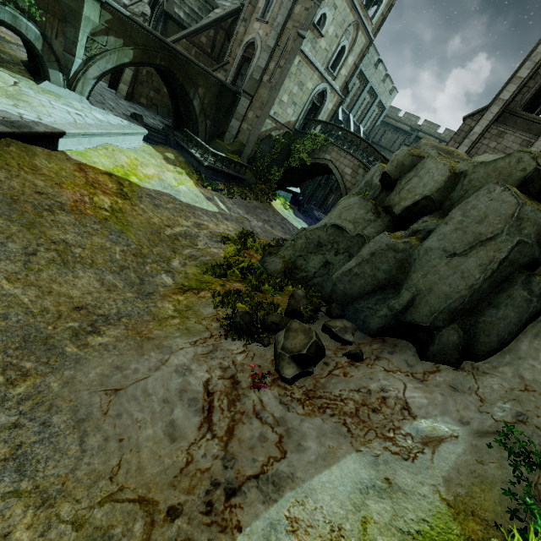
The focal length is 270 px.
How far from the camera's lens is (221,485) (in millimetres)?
3766

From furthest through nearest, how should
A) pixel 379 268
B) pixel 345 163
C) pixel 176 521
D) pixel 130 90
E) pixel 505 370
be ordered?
pixel 130 90, pixel 345 163, pixel 379 268, pixel 505 370, pixel 176 521

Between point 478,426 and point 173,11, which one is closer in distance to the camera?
point 478,426

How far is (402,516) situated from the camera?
143 inches

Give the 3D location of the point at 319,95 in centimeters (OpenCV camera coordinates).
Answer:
(407, -1468, 2264)

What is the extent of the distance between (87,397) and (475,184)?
9.30 m

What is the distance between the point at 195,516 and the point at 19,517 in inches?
78.0

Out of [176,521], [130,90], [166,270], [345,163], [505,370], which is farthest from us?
[130,90]

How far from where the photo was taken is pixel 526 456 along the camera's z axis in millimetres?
4055

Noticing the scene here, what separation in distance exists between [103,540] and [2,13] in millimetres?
19078

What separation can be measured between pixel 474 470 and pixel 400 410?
1.18 metres

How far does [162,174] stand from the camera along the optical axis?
15391 mm

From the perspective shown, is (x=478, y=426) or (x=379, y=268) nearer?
(x=478, y=426)

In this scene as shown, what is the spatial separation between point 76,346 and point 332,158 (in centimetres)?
2071

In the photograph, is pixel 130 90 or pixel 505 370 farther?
pixel 130 90

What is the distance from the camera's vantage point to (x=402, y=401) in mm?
4957

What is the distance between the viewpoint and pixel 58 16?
12734mm

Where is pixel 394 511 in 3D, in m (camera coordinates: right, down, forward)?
(1.67, 3.26, 3.65)

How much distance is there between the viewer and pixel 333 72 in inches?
882

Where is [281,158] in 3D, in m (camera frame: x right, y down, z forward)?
(0.97, -9.49, 22.92)

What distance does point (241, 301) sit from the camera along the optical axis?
7680 millimetres

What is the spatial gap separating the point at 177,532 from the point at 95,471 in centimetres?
140

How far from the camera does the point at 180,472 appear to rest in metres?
3.85
